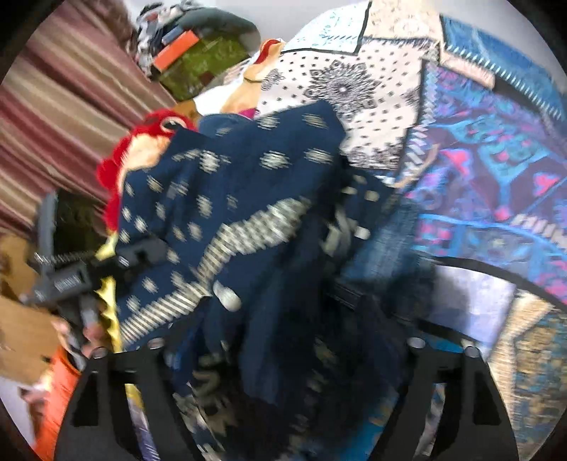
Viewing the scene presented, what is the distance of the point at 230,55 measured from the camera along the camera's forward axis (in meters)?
1.041

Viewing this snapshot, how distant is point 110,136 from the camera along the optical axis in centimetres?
102.8

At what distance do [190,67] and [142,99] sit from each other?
1.697 ft

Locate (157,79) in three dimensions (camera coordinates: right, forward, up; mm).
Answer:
(-875, 990, 1088)

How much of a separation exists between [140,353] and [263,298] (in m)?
0.056

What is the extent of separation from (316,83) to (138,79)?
1636 mm

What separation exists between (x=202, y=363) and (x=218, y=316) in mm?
23

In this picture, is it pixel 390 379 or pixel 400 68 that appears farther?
pixel 400 68

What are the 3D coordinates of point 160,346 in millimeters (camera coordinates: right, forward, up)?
(-48, 66, -41)

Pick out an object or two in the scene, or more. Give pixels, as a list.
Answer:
- striped curtain (63,88)
- patchwork bedspread (478,159)
- red plush toy (141,141)

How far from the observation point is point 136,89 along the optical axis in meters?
1.001

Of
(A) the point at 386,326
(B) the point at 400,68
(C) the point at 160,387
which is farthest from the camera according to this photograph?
(B) the point at 400,68

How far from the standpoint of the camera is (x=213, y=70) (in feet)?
3.310

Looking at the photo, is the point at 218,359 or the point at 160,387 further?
the point at 218,359

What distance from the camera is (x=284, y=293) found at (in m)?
0.086

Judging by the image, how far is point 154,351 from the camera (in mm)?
62

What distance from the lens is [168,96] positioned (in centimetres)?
117.9

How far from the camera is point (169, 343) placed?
68 mm
